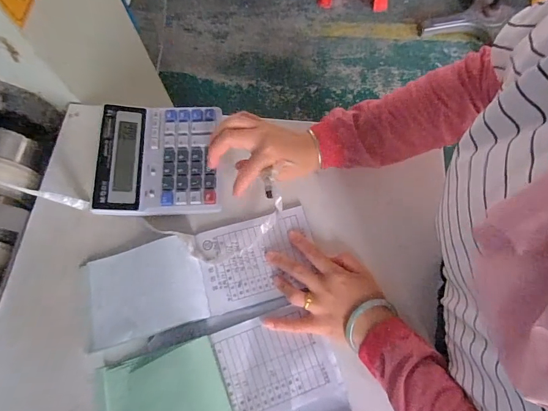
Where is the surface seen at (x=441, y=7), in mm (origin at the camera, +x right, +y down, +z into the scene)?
(821, -969, 1698)

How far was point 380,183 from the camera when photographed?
0.481 metres

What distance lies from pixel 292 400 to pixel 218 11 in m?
1.865

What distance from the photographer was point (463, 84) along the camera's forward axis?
382mm

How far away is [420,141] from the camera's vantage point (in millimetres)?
420

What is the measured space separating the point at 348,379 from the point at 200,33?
68.58 inches

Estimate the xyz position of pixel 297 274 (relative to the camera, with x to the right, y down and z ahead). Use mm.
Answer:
(28, 81, 403)

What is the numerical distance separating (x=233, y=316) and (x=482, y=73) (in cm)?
39.0

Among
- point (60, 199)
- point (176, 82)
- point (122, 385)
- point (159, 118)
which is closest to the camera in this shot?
point (122, 385)

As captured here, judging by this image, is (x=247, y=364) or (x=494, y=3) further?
(x=494, y=3)

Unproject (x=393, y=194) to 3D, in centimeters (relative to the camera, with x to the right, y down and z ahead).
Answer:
(16.7, -1.5, 48.0)

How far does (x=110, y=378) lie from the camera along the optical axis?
1.284 ft

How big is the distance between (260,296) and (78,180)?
0.956 ft

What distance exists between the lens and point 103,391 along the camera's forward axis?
0.388 meters

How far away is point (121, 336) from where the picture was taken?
400 millimetres

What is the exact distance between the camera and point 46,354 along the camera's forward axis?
1.331 ft

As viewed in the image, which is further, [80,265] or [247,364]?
[80,265]

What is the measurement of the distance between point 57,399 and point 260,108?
4.479 feet

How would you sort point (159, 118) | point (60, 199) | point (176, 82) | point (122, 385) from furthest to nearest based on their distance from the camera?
point (176, 82), point (159, 118), point (60, 199), point (122, 385)

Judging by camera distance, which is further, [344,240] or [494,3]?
[494,3]

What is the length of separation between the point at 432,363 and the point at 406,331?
0.038 metres

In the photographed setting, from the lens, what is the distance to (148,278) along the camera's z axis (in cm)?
42.0

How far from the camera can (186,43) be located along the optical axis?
5.532ft
